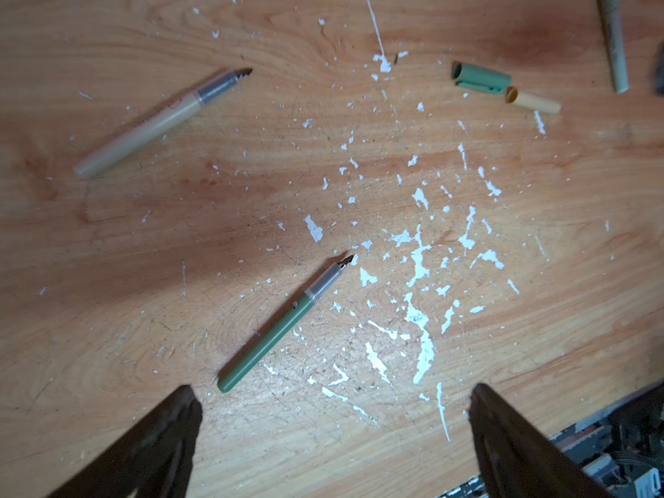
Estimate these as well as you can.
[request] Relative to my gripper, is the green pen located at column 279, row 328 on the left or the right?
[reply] left
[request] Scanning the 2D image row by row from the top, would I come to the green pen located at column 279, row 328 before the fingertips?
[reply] yes
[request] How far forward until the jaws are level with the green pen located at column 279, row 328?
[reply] 8.4cm
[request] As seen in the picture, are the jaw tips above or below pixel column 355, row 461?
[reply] above
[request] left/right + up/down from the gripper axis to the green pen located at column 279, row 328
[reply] left 3.3cm / down 4.9cm
